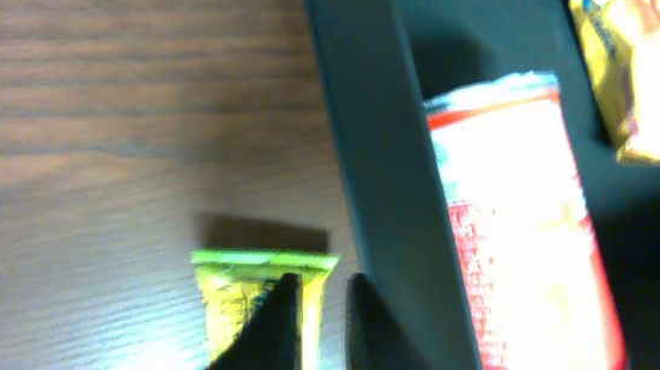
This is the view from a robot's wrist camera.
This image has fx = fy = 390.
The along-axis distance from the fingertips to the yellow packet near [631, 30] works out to 0.12 metres.
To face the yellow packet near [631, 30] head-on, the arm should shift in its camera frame up.
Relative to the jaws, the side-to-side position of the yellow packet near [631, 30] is 0.15 metres right.
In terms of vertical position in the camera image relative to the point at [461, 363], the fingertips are further up.
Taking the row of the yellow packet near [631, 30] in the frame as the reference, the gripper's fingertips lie below it.
